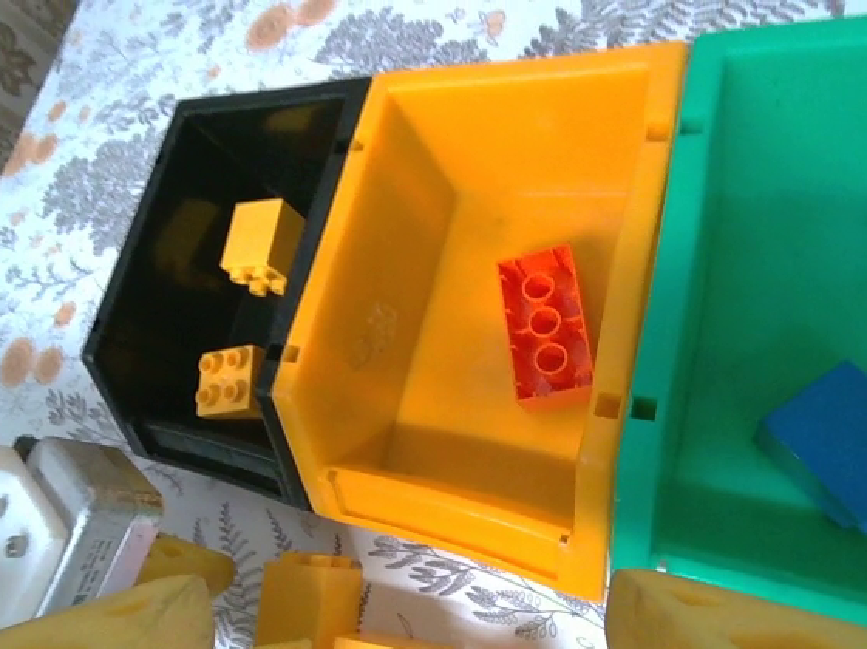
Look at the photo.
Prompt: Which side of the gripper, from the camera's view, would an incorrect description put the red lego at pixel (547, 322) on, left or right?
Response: left

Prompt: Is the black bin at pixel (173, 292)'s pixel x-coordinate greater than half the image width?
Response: no

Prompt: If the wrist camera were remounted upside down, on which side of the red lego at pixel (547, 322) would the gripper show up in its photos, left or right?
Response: right

